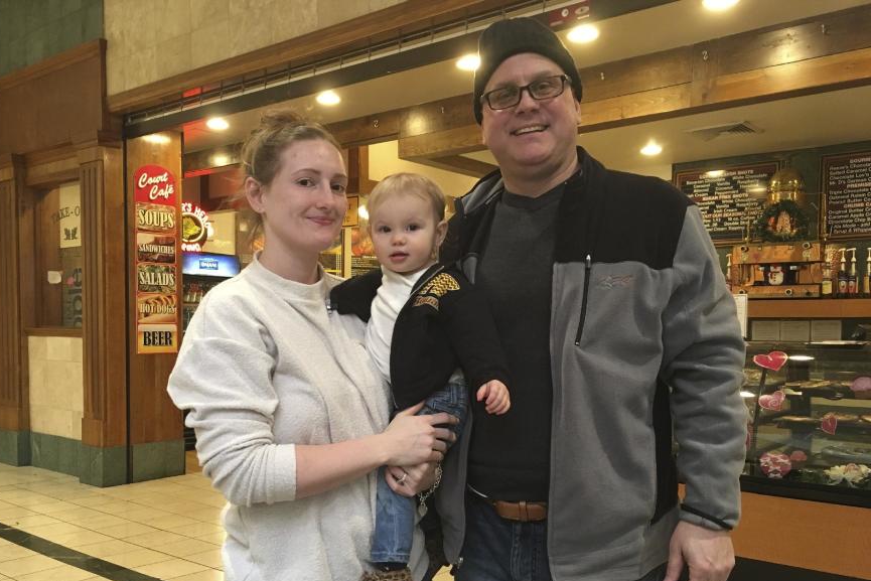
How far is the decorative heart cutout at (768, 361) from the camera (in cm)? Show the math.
Edge pixels: (754, 364), (788, 356)
Real size: about 18.2 cm
Apparent size = sqrt((788 - 754)^2 + (364 - 356)^2) = 35 px
Focal length: about 760 px
Distance from the camera = focal length * real size / apparent size = 760 * 18.2 / 35 = 395.2 cm
